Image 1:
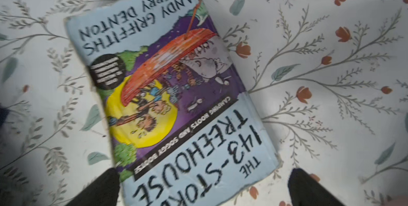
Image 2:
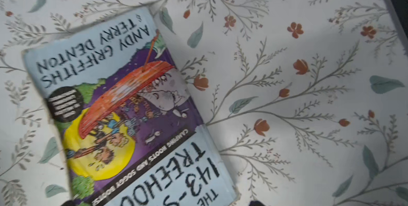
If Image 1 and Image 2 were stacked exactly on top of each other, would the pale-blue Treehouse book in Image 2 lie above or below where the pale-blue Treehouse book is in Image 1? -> Below
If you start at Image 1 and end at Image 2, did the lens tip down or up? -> Up
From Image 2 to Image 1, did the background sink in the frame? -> No
